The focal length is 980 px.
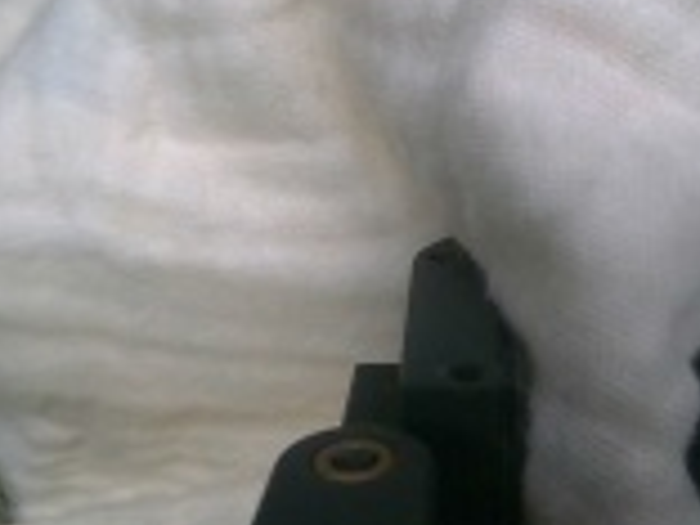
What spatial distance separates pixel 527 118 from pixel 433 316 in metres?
0.02

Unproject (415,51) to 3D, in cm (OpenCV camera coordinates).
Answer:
(0.7, -2.2, 10.6)

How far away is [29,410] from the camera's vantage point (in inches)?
5.55

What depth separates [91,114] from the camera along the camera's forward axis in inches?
5.18

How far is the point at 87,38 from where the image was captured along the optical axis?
5.27 inches

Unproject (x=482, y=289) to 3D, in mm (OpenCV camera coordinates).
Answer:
(14, 3, 100)

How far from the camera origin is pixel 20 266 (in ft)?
0.42

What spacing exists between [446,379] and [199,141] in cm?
6.0

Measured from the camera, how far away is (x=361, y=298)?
124mm

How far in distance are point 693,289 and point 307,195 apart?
0.180 feet

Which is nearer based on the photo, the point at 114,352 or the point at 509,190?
the point at 509,190

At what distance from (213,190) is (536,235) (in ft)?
0.17

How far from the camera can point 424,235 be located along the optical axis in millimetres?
119

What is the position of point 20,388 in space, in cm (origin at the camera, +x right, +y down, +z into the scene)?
(-4.3, 1.7, 13.7)

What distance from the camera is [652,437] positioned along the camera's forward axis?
83 millimetres

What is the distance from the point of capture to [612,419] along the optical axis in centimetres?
8.4

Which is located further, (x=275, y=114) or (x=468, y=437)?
(x=275, y=114)

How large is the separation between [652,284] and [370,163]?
0.154ft

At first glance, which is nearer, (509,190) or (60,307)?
(509,190)

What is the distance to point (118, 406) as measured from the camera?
136mm

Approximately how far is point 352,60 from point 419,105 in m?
0.01
